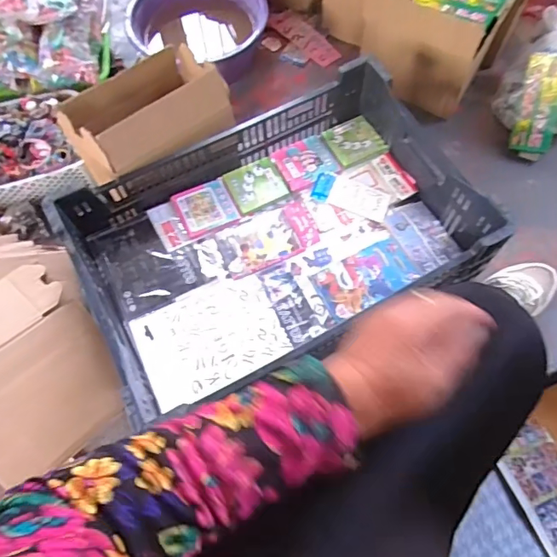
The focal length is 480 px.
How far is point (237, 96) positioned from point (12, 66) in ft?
1.459

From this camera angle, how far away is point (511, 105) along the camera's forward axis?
96.8cm

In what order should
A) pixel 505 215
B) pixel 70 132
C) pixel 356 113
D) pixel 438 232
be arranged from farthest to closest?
pixel 356 113, pixel 438 232, pixel 70 132, pixel 505 215

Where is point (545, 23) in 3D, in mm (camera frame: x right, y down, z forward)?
(525, -502, 943)

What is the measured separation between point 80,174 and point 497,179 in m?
0.806

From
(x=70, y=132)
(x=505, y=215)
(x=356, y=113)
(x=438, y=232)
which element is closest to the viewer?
(x=505, y=215)

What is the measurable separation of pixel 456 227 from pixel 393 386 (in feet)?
1.904

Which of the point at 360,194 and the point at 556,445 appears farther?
the point at 360,194

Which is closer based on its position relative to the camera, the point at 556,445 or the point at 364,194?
the point at 556,445

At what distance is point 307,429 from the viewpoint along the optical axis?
309 millimetres

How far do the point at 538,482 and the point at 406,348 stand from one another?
0.556 metres

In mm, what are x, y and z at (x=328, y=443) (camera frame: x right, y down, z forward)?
(32, 107, 312)

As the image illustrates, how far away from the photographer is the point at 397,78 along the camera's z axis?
3.263 ft

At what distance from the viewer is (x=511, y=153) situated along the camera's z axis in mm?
988

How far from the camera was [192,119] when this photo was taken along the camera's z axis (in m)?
0.795

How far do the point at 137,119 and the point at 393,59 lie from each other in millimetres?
534

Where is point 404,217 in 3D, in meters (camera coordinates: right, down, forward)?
(0.224, -0.108, 0.849)

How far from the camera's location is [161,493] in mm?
288

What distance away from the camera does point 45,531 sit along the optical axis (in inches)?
9.48

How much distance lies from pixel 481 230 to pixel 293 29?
27.38 inches

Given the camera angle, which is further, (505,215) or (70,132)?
(70,132)

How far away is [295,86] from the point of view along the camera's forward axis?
1.064m

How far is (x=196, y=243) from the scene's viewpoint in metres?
0.834
